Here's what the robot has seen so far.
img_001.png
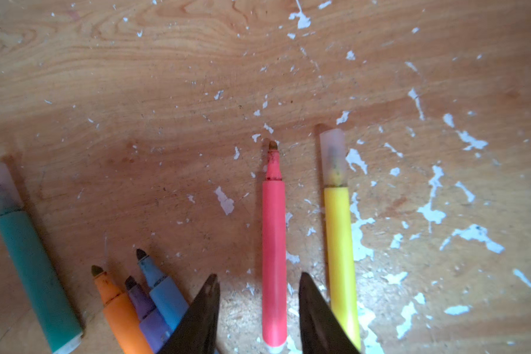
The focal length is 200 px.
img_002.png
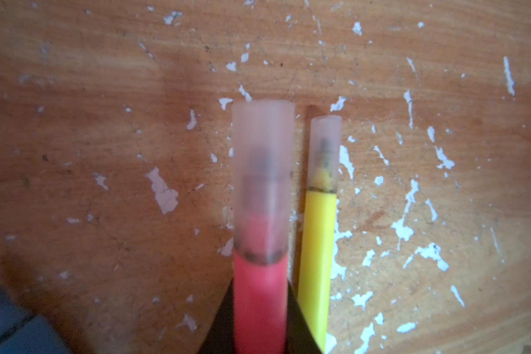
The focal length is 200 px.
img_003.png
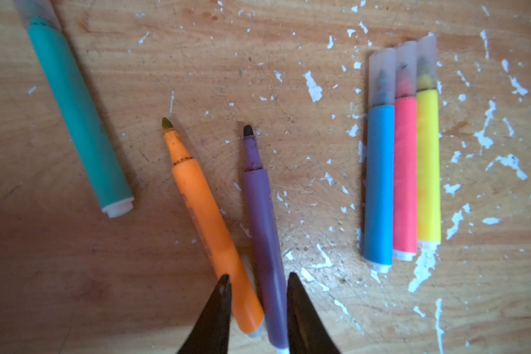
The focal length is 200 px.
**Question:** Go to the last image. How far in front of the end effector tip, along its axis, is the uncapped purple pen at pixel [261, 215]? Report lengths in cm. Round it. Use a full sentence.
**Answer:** Projected onto the approach axis, the distance from the fingertips to the uncapped purple pen at pixel [261, 215] comes to 3cm.

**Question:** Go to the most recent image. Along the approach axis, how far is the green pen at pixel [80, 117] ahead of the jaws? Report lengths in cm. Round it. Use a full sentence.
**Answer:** Along the gripper's pointing direction, the green pen at pixel [80, 117] lies ahead of the fingertips by 4cm.

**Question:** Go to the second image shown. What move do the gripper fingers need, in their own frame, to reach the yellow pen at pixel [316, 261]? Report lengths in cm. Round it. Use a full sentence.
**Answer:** The move that takes the tool tip to the yellow pen at pixel [316, 261], in its own frame, is 3cm right, 1cm up and 1cm forward.

